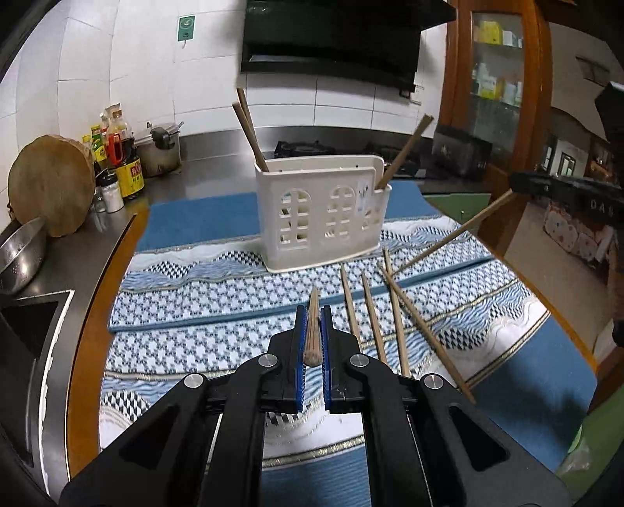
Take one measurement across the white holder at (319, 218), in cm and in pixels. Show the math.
Actual span ≈ 15.6 cm
Opposite edges: (321, 156), (330, 263)
Apparent span = √((330 - 321)² + (263 - 156)²) = 107 px
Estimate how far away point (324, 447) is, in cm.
15.7
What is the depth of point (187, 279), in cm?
30.4
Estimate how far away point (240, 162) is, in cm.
88.1
